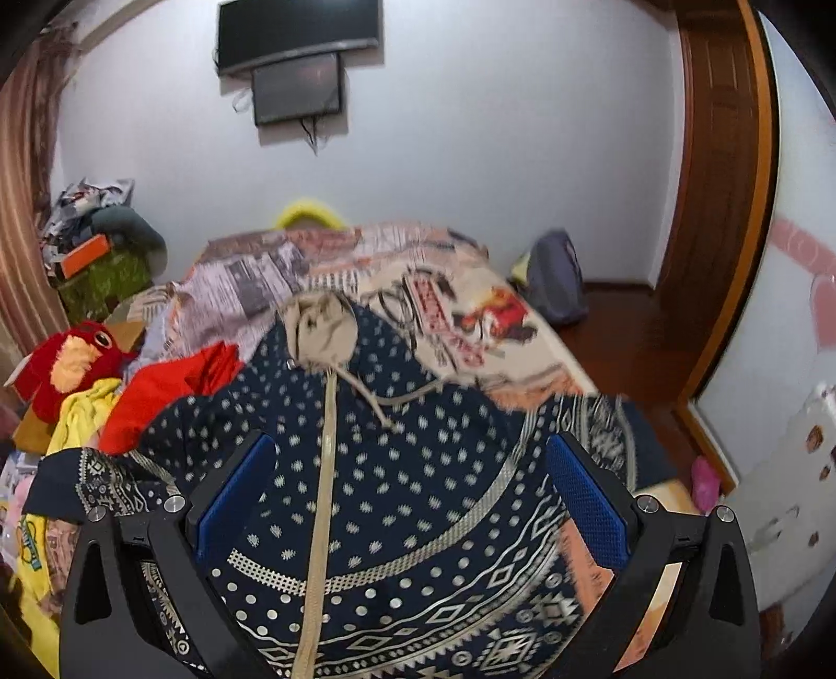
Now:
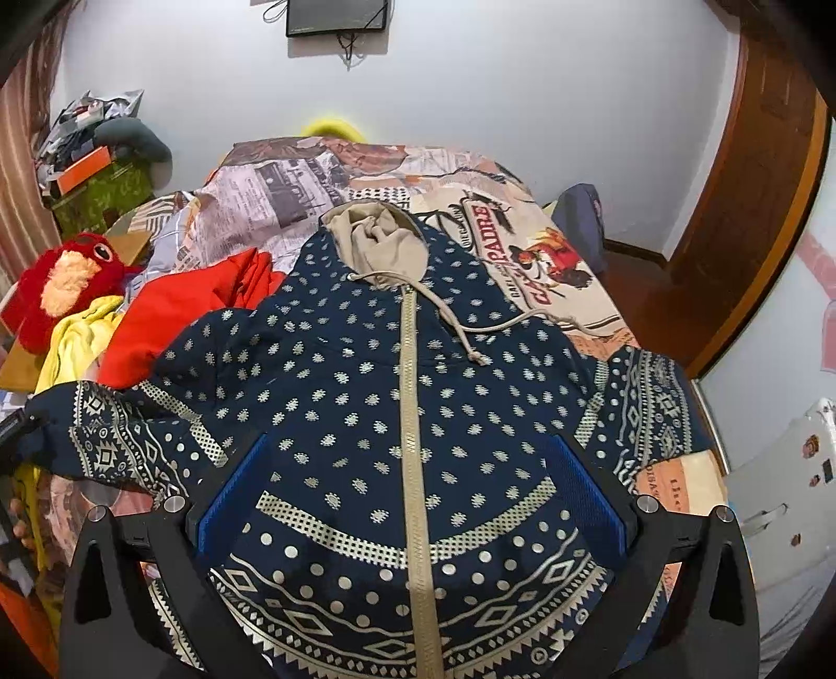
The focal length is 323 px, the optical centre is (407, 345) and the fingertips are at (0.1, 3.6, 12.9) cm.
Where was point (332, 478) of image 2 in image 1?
[255, 524]
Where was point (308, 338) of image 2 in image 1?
[252, 418]
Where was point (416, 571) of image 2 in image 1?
[311, 599]
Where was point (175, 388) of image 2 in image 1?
[157, 457]
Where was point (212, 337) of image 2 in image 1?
[181, 418]
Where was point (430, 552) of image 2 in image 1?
[325, 585]
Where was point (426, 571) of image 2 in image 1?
[318, 599]
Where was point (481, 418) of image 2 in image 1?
[390, 478]
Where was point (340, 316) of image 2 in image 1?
[279, 399]
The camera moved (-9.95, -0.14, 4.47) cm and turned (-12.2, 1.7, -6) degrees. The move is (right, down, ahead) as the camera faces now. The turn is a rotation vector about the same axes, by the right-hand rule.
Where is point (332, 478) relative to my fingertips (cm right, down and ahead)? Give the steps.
Same point in image 1: (255, 524)
Lens distortion: too large to triangulate
Estimated depth ≈ 20.8 cm
Right of the camera ≈ -5.3 cm
Down from the camera ≈ 9.3 cm
From the fingertips = (right, down, depth) − fingertips = (-5.3, 9.3, 20.8) − (0.1, 3.6, 12.9) = (-5.4, 5.7, 7.9) cm
Is that point where the fingertips would close? no
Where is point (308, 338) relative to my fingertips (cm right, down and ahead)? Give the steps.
Same point in image 1: (252, 418)
Lens distortion: too large to triangulate
Estimated depth ≈ 29.6 cm
Right of the camera ≈ -9.4 cm
Down from the camera ≈ -0.6 cm
From the fingertips = (right, down, depth) − fingertips = (-9.4, -0.6, 29.6) − (0.1, 3.6, 12.9) = (-9.5, -4.2, 16.7) cm
Is that point where the fingertips would close? no
